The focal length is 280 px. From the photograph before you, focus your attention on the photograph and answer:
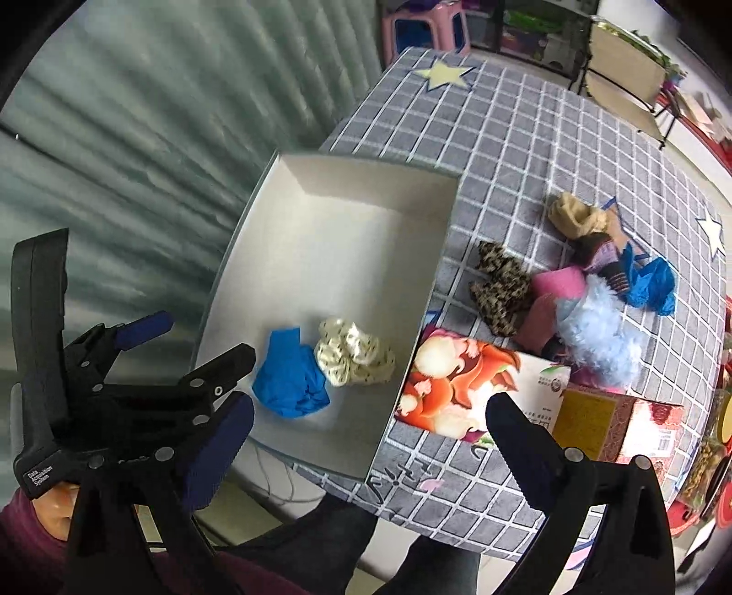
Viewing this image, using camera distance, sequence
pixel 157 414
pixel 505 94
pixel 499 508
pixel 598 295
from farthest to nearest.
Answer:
pixel 505 94
pixel 499 508
pixel 598 295
pixel 157 414

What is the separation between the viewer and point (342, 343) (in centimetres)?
26.9

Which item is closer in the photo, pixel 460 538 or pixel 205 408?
pixel 205 408

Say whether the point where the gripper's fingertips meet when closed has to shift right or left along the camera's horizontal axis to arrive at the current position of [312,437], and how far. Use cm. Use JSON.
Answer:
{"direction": "left", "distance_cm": 5.9}

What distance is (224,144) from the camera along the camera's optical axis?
0.544 m

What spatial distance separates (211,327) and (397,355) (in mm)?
199

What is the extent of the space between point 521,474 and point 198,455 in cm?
10.1

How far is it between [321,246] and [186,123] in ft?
1.677

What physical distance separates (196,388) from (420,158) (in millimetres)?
365

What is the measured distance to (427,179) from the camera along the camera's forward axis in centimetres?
24.6

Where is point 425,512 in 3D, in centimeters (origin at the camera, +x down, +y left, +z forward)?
(23.0, -6.5, 26.0)

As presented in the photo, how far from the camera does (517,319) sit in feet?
0.929

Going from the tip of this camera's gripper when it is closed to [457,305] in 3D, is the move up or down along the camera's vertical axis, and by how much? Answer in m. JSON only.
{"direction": "up", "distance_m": 0.043}

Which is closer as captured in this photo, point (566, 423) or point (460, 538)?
point (566, 423)

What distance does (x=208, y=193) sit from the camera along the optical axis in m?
0.594

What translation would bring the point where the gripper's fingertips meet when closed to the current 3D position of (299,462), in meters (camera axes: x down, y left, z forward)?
(0.091, 0.060, 0.081)

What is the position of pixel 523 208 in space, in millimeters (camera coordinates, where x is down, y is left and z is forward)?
(-129, -194, 299)

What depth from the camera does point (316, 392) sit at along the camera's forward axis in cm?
28.3

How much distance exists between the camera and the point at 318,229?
34.4 centimetres

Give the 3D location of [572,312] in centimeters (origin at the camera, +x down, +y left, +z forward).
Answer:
(0.1, -17.7, 20.0)

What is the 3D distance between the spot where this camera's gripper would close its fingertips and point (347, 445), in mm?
175

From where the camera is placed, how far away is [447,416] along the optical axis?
223 mm

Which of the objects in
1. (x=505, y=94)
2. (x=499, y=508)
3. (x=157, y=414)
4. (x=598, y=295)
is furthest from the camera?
(x=505, y=94)

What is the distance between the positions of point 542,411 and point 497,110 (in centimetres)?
42.4

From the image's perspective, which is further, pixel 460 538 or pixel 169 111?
pixel 169 111

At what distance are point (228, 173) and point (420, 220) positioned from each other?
0.620m

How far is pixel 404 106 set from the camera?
0.353m
